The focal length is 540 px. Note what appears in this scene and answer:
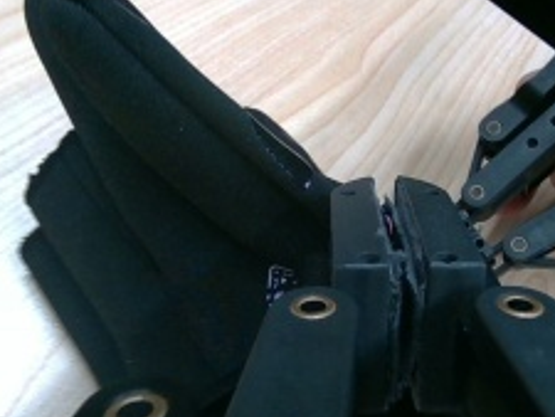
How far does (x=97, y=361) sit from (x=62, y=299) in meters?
0.02

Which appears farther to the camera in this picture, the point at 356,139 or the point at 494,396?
the point at 356,139

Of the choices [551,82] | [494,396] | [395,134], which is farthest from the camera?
[395,134]

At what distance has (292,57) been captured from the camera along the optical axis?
0.836ft

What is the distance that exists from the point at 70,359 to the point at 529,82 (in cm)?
15.8

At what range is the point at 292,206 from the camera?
12.1 centimetres

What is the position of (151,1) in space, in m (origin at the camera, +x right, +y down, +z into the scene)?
(-0.054, -0.092, 0.249)

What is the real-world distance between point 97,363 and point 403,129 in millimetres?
170

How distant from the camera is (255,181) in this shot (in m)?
0.12

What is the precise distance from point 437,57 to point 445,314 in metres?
0.25

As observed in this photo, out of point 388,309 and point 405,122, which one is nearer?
point 388,309

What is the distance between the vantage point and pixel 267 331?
0.07 metres

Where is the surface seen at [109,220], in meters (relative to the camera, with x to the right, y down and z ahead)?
(-0.047, 0.004, 0.160)

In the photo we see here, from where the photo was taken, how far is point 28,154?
186mm

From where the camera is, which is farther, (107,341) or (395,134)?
(395,134)

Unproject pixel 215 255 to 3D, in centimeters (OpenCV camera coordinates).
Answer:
(-1.5, 1.2, 13.9)

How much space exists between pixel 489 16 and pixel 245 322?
0.30 meters

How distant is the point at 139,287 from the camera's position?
0.483 ft

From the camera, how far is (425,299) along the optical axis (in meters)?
0.08

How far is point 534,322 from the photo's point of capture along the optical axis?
0.220 feet

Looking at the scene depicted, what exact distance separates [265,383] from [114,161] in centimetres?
9.9

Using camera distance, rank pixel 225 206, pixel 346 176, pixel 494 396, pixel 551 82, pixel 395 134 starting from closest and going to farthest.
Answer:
pixel 494 396 → pixel 225 206 → pixel 551 82 → pixel 346 176 → pixel 395 134

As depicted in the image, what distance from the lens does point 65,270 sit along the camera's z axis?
6.21 inches
